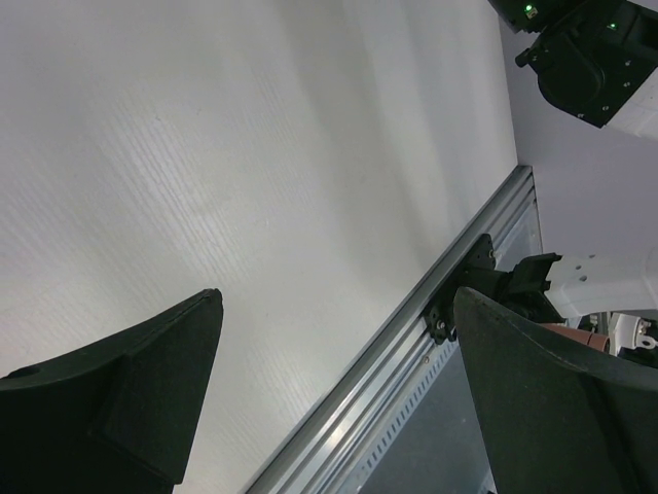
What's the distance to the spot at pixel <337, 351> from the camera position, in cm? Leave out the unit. 44.0
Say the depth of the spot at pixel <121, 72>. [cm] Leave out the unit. 25.8
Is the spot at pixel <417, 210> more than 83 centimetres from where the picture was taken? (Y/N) N
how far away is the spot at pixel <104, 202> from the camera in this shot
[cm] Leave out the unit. 26.1
